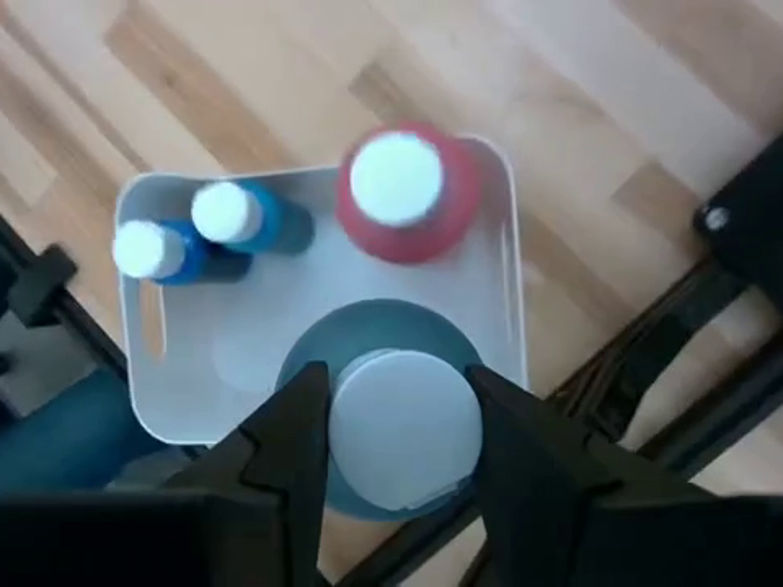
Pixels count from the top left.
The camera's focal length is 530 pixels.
**If the white tray located at (x=234, y=323) were slid sideways to the nearer side edge of the photo, which edge would it reach, right or left?**
Left

**The white tray located at (x=234, y=323) would fall on which page of a book spread, left or right, if the image is printed as-is?**
Left

